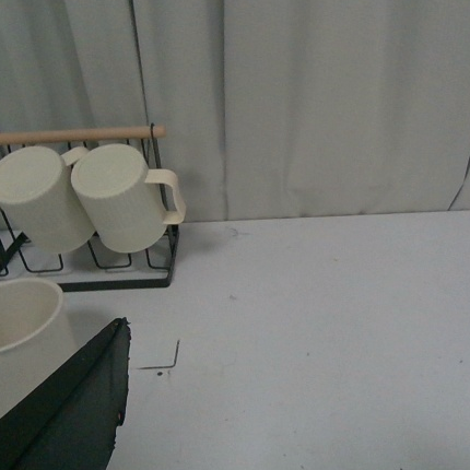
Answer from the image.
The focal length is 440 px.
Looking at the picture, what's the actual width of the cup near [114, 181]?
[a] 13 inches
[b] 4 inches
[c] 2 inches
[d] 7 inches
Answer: [b] 4 inches
